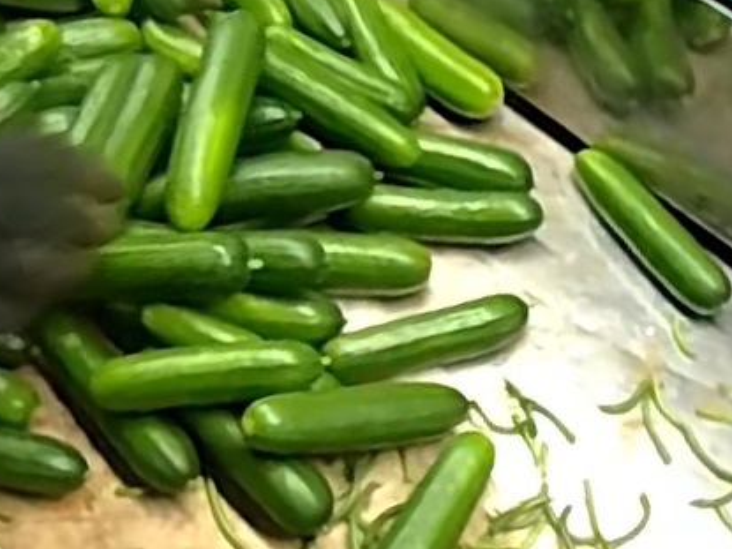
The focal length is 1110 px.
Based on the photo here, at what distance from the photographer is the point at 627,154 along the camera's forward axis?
25.34 inches

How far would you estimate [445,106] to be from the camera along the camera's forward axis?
683mm

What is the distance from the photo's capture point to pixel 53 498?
526 mm

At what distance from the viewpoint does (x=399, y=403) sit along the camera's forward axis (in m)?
0.524

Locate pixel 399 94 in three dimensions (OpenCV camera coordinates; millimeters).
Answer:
(19, -102, 629)

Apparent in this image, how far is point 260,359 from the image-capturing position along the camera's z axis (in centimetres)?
51.2

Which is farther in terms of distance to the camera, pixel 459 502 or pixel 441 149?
pixel 441 149

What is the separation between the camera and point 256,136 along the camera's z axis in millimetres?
606

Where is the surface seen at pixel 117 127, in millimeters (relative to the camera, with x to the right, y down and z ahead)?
(-127, -75, 569)

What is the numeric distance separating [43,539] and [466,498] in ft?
0.645

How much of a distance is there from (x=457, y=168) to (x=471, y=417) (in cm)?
14.7

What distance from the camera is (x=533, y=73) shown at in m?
0.676

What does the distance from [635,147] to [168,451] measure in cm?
32.1

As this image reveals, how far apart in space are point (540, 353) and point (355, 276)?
0.107 m

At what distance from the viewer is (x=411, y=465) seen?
1.797 feet

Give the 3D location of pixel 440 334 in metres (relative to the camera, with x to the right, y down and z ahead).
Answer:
(0.038, 0.031, 0.566)

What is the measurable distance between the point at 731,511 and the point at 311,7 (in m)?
0.366

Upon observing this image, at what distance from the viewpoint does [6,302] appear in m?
0.461

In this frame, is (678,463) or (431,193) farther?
(431,193)

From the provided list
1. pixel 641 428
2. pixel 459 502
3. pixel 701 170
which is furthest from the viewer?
pixel 701 170

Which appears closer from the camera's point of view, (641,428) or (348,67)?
(641,428)

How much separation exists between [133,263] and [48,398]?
8.6 centimetres

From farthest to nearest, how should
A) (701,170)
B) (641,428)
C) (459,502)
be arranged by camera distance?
(701,170) > (641,428) > (459,502)
